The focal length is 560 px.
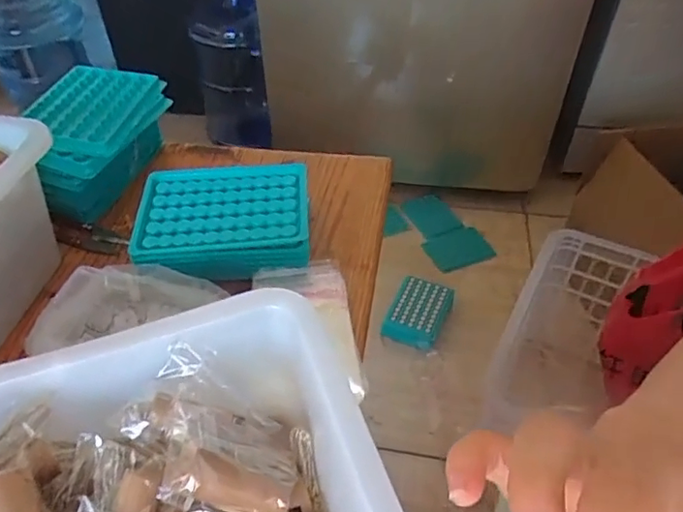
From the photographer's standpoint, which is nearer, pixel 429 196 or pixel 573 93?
pixel 573 93

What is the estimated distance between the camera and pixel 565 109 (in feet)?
3.744

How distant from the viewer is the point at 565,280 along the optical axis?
35.92 inches

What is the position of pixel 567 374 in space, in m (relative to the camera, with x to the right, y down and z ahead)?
(0.362, 0.191, 0.944)

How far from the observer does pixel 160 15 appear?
1297mm

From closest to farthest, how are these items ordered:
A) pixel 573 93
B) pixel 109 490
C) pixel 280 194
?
pixel 109 490, pixel 280 194, pixel 573 93

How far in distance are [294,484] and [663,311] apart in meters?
0.553

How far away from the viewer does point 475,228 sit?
1238 mm

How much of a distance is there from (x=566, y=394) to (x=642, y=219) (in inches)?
12.36

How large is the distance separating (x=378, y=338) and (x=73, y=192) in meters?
0.671

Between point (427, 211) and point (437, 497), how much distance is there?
61.4cm

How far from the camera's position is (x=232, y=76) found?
1.226 metres

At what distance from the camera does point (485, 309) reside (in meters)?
1.075

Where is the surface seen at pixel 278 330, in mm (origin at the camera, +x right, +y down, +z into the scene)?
(-33, 39, 291)

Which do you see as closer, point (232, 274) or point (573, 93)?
point (232, 274)

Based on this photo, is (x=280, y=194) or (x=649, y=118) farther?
(x=649, y=118)

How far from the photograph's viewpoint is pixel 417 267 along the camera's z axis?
1175 millimetres

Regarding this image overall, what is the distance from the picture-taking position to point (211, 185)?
1.479 ft

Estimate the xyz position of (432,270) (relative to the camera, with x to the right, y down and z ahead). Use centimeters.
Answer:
(18.3, 2.9, 116.1)

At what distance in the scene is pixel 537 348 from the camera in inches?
39.86

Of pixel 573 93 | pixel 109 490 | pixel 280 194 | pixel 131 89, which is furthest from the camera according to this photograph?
pixel 573 93

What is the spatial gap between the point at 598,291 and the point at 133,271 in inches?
29.36

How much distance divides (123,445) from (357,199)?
1.005 feet
